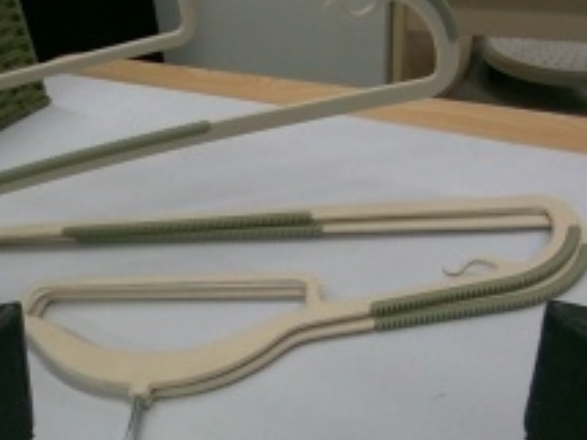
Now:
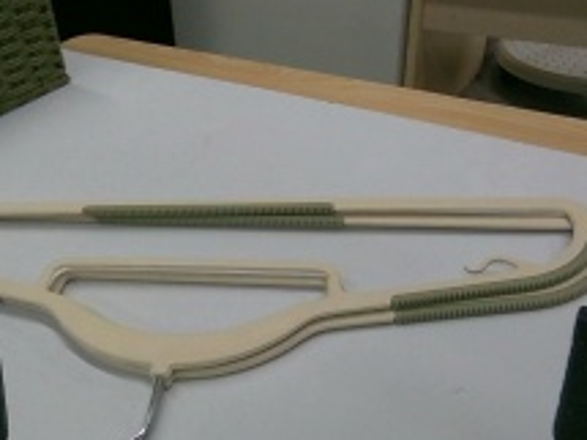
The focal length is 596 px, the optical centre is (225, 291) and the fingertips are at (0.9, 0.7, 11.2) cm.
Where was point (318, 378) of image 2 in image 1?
[298, 390]
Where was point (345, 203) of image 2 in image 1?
[323, 211]
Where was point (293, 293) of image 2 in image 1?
[272, 305]
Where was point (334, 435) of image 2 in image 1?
out of view
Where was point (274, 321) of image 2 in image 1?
[253, 334]
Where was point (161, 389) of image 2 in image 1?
[141, 408]
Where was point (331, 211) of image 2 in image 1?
[309, 220]
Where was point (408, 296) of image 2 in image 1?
[387, 302]
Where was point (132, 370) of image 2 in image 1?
[111, 391]
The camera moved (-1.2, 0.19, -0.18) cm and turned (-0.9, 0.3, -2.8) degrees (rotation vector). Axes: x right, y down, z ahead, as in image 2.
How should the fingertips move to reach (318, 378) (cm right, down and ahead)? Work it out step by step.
Same point in image 1: (298, 390)
Lens distortion: small
Without the rotation = (298, 390) rotated by (0.9, -0.3, 2.8) degrees = (290, 384)
Shift in x = 290 - 318 = -28 px
Pixels from centre = 290 - 225 = 65 px
Depth = (focal length * move right - pixels from centre * move ahead) / shift = (596 * (-1.2) - 65 * (-0.18)) / (-28) = (-715.2 - (-11.7)) / (-28) = -703.5 / (-28) = 25.1 cm
Right of the camera = (x - centre x) * depth / focal length = (318 - 225) * 25.1 / 596 = 3.9 cm
Down from the camera = (y - centre y) * depth / focal length = (378 - 291) * 25.1 / 596 = 3.7 cm
Offset = (right, down, depth) - fingertips = (3.9, 3.7, 25.1) - (0.9, 0.7, 11.2) = (3.0, 3.0, 13.9) cm
Is that point where the fingertips would close? no
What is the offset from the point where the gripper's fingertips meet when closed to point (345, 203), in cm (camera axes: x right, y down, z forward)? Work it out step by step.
Same point in image 1: (323, 211)
Lens distortion: small
Without the rotation = (323, 211) rotated by (0.9, -0.3, 2.8) degrees = (324, 206)
Shift in x = 324 - 345 = -21 px
Pixels from centre = 324 - 225 = 99 px
Depth = (focal length * move right - pixels from centre * move ahead) / shift = (596 * (-1.2) - 99 * (-0.18)) / (-21) = (-715.2 - (-17.82)) / (-21) = -697.38 / (-21) = 33.2 cm
Right of the camera = (x - centre x) * depth / focal length = (345 - 225) * 33.2 / 596 = 6.7 cm
Down from the camera = (y - centre y) * depth / focal length = (203 - 291) * 33.2 / 596 = -4.9 cm
Offset = (right, down, depth) - fingertips = (6.7, -4.9, 33.2) - (0.9, 0.7, 11.2) = (5.8, -5.6, 22.0) cm
Is that point where the fingertips would close? no
